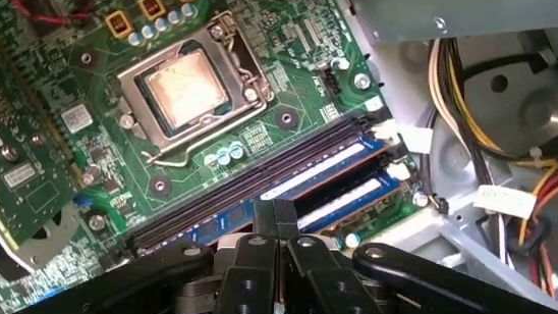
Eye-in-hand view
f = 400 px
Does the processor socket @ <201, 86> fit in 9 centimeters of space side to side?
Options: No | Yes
Yes
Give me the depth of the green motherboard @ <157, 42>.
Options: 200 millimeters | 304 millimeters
200 millimeters
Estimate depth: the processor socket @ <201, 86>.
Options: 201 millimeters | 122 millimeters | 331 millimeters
201 millimeters
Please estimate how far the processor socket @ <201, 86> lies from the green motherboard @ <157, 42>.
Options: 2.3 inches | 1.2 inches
1.2 inches
